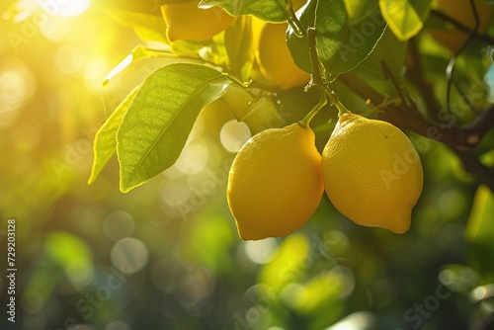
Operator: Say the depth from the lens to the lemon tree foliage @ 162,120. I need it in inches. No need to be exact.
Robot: 27 inches
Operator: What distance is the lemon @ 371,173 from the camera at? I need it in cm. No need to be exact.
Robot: 65 centimeters
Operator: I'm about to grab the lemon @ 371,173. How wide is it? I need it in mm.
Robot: 61 millimeters
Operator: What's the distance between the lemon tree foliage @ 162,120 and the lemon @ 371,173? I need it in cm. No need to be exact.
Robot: 14 centimeters
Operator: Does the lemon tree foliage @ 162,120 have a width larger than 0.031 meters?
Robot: yes
